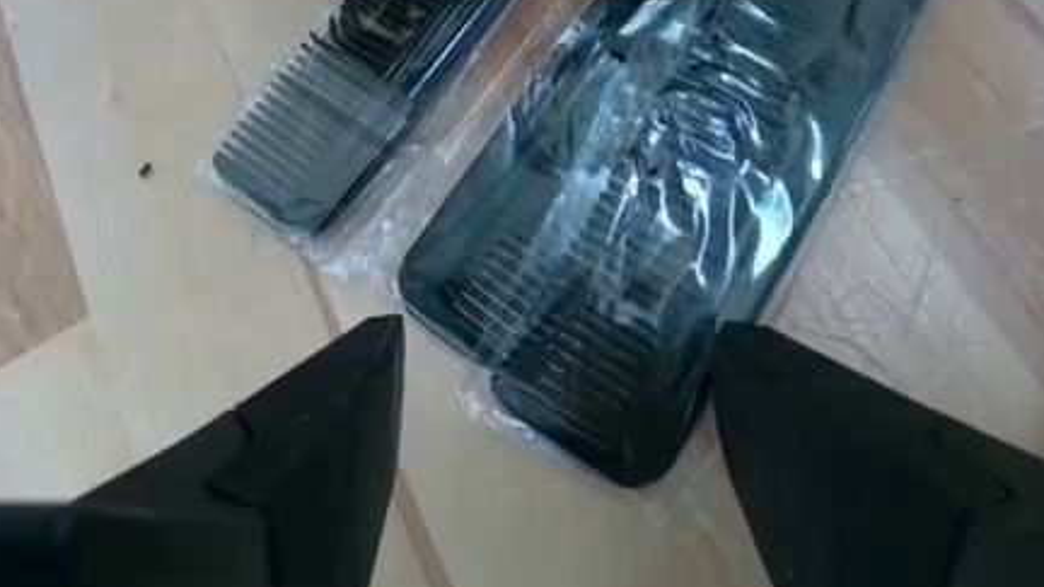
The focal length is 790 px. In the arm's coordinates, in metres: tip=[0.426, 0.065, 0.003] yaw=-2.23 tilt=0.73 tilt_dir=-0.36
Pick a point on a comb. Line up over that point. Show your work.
Comb: pixel (615, 230)
Spot straight below the gripper: (573, 355)
Offset right in the image ≈ 0.007 m
Offset up in the image ≈ 0.019 m
Image right, in the arm's axes = (cos(yaw), sin(yaw)) = (cos(-2.23), sin(-2.23)) = (-0.612, -0.790)
Image up, in the arm's axes = (-sin(yaw), cos(yaw)) = (0.790, -0.612)
Move = offset right × image right + offset up × image up = 0.007 × (-0.612, -0.790) + 0.019 × (0.790, -0.612) = (0.011, -0.017) m
New position = tip + move = (0.426, 0.065) + (0.011, -0.017) = (0.437, 0.048) m
Distance to move = √(0.011² + (-0.017)²) = 0.02025 m
Lined up before the move (within 0.02 m)? 0.02025 ≥ 0.02, so no
